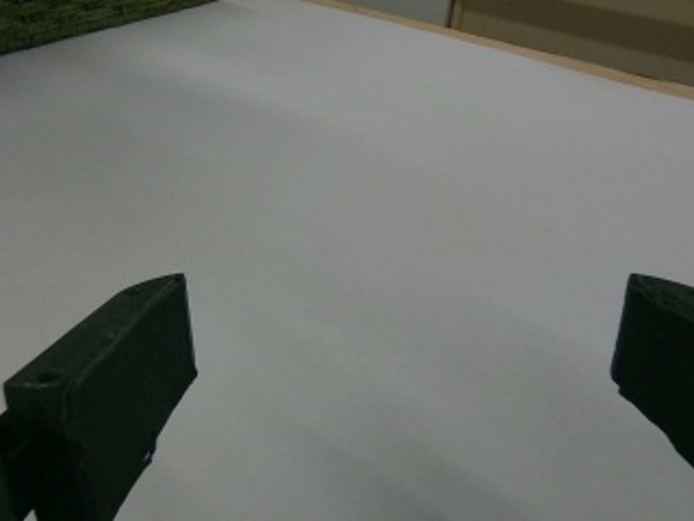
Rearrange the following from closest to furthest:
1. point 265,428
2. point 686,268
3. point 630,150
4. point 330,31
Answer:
point 265,428
point 686,268
point 630,150
point 330,31

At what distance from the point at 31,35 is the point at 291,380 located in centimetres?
33.7

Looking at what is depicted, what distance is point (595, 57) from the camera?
126.7cm

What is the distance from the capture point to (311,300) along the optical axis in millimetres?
173

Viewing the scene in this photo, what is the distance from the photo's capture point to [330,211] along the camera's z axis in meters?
0.214

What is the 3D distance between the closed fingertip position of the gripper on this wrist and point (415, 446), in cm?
5.0

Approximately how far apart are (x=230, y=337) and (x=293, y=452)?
4.6cm

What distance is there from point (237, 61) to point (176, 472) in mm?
297

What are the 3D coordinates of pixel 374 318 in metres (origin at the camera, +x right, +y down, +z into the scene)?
(0.010, 0.021, 0.168)

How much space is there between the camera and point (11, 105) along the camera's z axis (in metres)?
0.272

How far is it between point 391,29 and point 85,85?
260 mm

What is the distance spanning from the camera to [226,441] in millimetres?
132

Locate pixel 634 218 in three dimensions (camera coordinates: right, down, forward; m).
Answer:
(0.139, -0.020, 0.223)

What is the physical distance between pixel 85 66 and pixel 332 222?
23.5 centimetres

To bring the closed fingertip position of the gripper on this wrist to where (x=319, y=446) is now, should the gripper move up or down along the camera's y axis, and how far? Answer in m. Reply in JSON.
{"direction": "down", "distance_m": 0.043}

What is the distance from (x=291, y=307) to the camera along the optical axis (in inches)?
6.68

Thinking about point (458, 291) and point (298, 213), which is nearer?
point (458, 291)

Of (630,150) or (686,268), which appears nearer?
(686,268)

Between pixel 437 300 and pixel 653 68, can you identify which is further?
pixel 653 68

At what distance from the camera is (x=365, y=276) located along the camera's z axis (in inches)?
7.23

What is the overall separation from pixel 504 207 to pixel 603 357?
88 mm

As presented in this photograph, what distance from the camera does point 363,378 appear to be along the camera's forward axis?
149mm

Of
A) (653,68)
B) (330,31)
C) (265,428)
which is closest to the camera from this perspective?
(265,428)

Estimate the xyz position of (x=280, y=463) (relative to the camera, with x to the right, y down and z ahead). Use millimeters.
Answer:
(-18, 55, 127)

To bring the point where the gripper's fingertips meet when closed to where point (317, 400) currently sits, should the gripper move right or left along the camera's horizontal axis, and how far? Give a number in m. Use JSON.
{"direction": "left", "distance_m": 0.020}

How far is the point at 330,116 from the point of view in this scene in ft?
0.938

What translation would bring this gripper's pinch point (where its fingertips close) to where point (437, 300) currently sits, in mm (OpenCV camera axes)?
(22, 6, 64)
